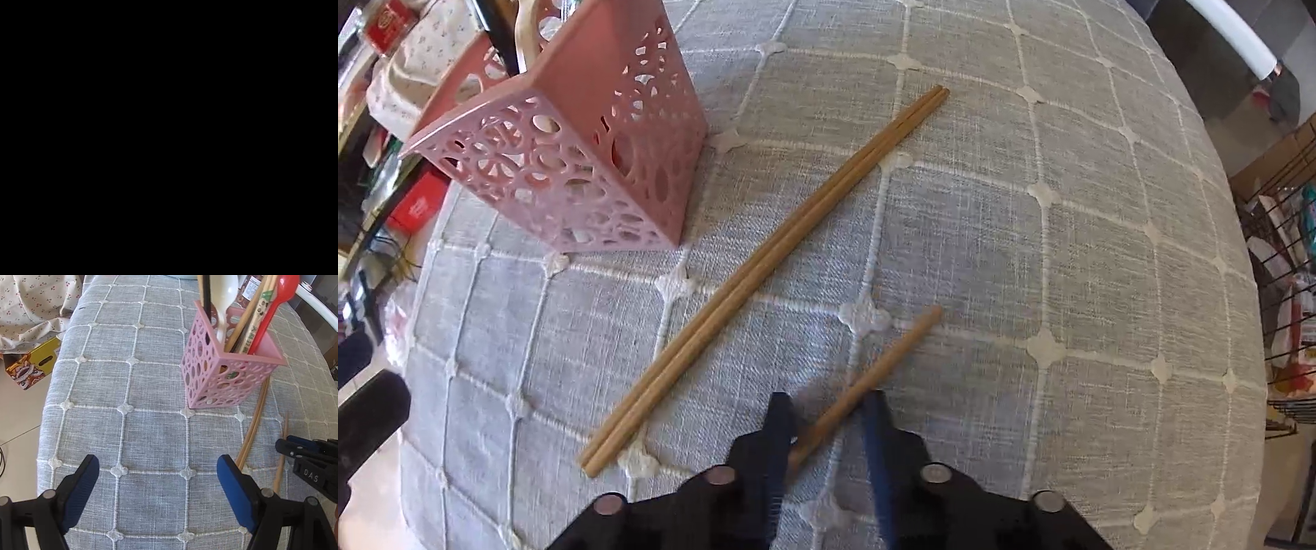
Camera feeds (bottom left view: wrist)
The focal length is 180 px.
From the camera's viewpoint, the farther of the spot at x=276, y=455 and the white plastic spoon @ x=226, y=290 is the spot at x=276, y=455.
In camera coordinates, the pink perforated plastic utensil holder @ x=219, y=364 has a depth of 0.129m.
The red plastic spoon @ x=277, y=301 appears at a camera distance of 0.125m.
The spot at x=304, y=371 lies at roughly 0.283m from the camera.
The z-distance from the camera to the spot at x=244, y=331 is 0.161m.
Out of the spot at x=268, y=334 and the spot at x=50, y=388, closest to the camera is the spot at x=268, y=334.
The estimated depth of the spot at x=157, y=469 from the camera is 0.176m.
